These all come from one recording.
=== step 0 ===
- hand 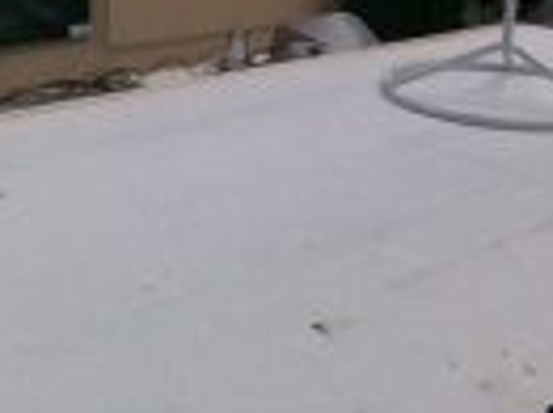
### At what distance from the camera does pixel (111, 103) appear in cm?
49.0

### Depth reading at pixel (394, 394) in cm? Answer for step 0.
24.6

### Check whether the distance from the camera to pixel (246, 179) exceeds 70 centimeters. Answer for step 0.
no

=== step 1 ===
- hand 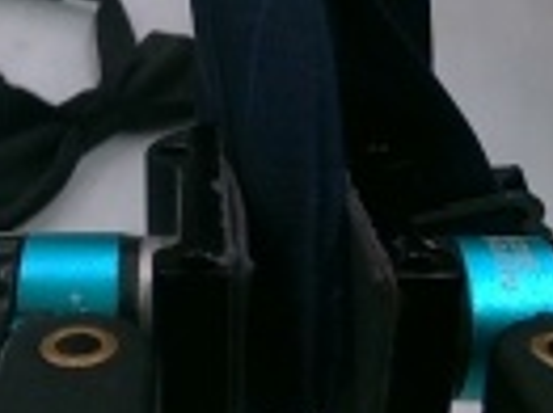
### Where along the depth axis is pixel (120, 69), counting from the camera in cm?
29.7

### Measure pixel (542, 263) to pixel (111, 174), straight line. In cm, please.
21.2

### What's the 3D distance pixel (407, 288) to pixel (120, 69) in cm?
23.3

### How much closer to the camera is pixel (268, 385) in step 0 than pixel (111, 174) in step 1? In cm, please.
3.7

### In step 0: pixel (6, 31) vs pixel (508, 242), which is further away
pixel (6, 31)

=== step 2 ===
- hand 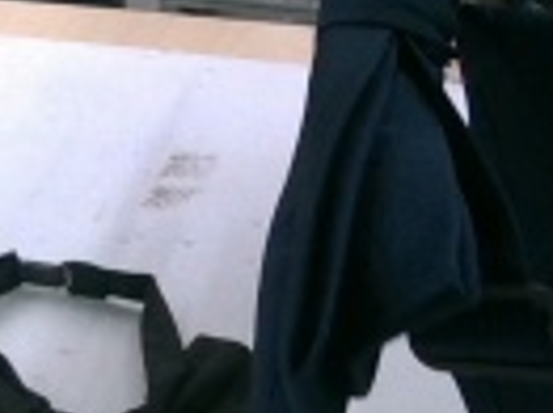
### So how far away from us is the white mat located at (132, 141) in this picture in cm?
45.2

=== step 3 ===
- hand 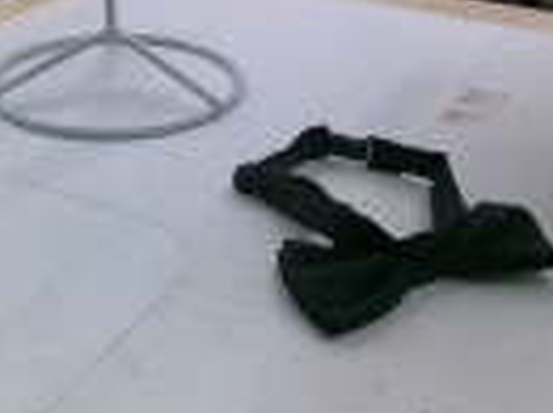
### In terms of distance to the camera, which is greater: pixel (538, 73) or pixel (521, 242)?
pixel (538, 73)

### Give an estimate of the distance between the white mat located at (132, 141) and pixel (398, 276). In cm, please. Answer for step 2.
35.1

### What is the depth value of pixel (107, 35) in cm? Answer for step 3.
47.4

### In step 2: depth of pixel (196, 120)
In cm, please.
47.8

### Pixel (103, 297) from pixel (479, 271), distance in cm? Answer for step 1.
3.3

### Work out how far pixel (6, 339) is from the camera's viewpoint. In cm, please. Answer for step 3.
29.4

